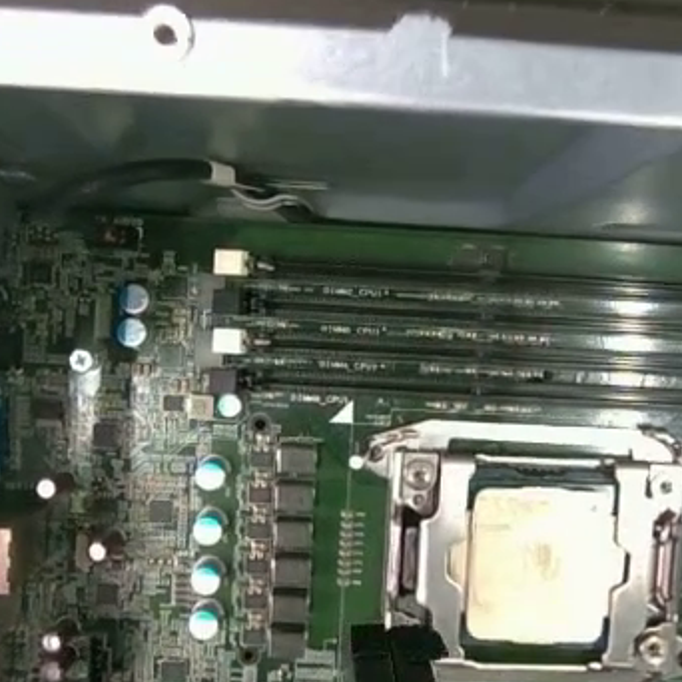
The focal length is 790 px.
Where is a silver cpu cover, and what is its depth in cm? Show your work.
Position in the image: (533, 533)
Opposite edges: (387, 551), (678, 559)
Apparent size = √((678 - 387)² + (559 - 551)²) = 291 px
Actual size ≈ 8.2 cm
Distance = focal length · actual size / apparent size = 790 · 8.2 / 291 = 22.3 cm
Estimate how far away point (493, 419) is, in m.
0.223
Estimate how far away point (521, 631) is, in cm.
21.9
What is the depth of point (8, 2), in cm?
6.9
